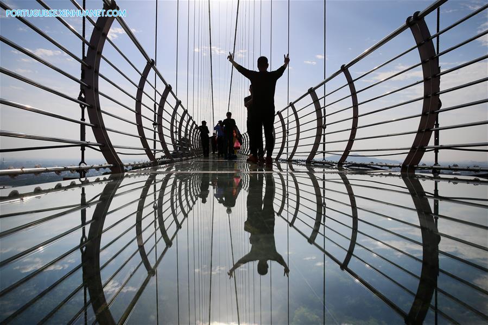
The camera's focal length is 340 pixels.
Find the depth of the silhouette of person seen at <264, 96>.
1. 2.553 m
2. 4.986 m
2. 4.986 m
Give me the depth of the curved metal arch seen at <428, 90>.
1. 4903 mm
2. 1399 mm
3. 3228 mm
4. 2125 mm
3. 3228 mm
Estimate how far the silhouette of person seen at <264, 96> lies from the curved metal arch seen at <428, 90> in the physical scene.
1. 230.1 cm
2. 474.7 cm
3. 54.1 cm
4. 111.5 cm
1. 230.1 cm
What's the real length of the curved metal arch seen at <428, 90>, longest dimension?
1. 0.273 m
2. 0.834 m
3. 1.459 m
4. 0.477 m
3. 1.459 m
